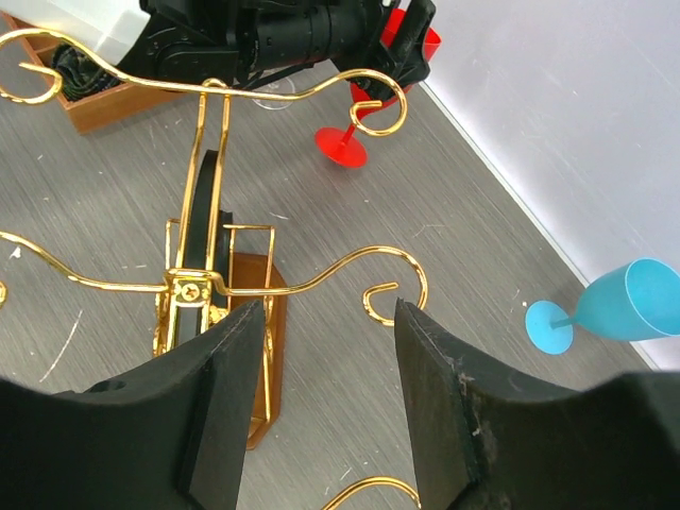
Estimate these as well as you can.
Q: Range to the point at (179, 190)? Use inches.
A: Seen from the camera, the point at (179, 190) lies at a depth of 20.4 inches.
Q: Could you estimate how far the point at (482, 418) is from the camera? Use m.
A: The point at (482, 418) appears at a camera distance of 0.063 meters.
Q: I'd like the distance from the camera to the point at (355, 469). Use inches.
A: Measured from the camera, the point at (355, 469) is 17.9 inches away.
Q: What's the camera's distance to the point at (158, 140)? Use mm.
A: Along the camera's viewing axis, the point at (158, 140) is 534 millimeters out.
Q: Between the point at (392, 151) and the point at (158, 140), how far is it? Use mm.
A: The Euclidean distance from the point at (158, 140) to the point at (392, 151) measures 322 millimeters.
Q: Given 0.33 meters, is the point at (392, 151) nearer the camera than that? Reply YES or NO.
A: NO.
